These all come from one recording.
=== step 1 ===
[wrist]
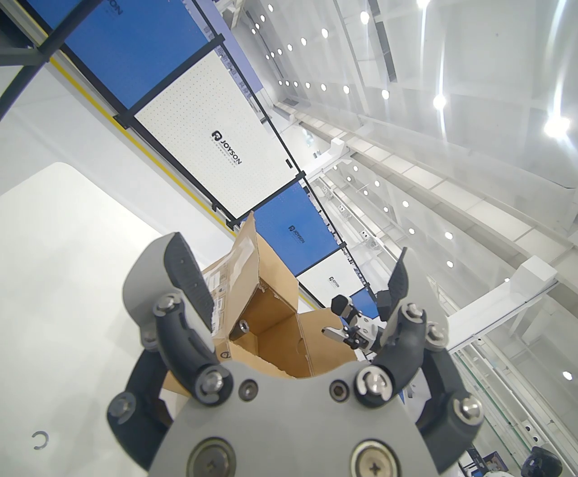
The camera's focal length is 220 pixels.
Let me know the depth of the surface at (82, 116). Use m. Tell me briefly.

About 1.50m from the camera.

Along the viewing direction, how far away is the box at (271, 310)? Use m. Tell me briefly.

0.63m, roughly.

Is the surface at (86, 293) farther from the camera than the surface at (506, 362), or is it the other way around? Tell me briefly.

Looks like the surface at (506, 362).

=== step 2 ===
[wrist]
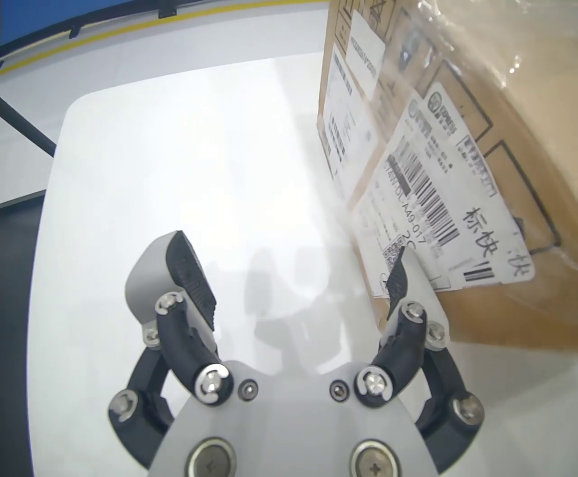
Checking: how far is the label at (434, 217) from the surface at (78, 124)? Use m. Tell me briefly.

Around 0.40m.

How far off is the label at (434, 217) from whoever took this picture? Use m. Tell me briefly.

About 0.09m.

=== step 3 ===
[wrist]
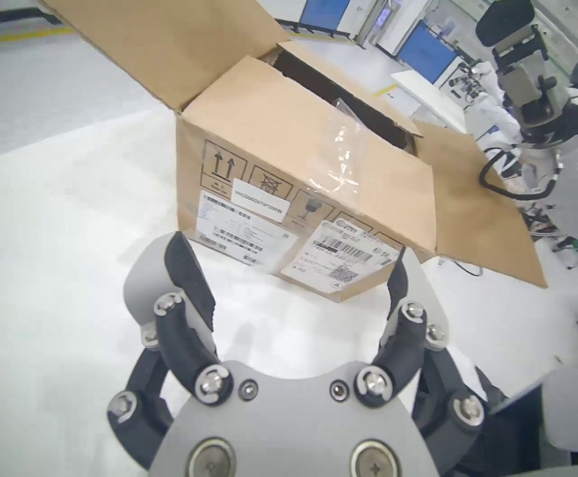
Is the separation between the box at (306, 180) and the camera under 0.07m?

No.

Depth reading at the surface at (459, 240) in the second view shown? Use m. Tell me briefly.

0.08m.

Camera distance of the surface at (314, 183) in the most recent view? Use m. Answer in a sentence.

Its depth is about 0.16m.

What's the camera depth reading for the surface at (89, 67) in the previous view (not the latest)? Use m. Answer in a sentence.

The camera is 1.27m from the surface at (89, 67) in the previous view (not the latest).

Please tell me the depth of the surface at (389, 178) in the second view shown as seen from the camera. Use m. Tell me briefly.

Estimated at 0.12m.

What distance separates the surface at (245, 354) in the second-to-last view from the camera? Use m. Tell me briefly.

Approximately 0.18m.

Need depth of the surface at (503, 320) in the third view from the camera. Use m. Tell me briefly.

1.54m.

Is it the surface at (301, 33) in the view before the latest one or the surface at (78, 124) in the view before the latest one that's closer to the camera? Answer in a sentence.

It's the surface at (78, 124) in the view before the latest one.

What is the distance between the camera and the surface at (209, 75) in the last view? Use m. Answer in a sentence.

That's 0.17m.

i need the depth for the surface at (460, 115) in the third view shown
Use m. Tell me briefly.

Somewhere near 1.51m.

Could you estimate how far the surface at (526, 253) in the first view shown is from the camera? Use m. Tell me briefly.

Roughly 4.38m.

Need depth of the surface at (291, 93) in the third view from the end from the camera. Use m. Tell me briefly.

8.52m, roughly.

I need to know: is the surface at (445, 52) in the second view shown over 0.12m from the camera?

No.

